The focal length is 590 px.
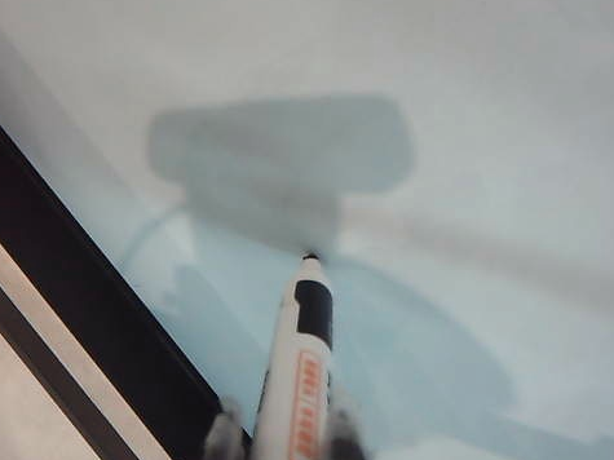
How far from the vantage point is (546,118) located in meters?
0.119

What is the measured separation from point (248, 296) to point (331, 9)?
13.4 cm

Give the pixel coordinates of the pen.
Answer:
(301, 379)

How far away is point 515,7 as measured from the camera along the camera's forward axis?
0.366ft

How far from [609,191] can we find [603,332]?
3.8 cm

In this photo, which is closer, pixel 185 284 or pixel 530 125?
pixel 530 125

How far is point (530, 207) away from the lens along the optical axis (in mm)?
132

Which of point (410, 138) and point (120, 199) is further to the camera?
point (120, 199)

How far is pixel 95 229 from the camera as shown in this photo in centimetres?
32.1

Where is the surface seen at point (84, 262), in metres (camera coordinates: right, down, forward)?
(-0.121, 0.018, 0.329)

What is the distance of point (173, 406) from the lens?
1.043 ft

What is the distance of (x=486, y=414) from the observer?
0.589 feet

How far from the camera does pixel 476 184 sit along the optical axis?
139 mm

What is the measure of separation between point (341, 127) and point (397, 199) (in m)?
0.025

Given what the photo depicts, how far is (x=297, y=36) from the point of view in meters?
0.153

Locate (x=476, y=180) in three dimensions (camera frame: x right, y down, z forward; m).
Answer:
(0.041, -0.012, 0.138)

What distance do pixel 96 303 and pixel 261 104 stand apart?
0.628 ft

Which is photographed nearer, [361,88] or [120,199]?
[361,88]
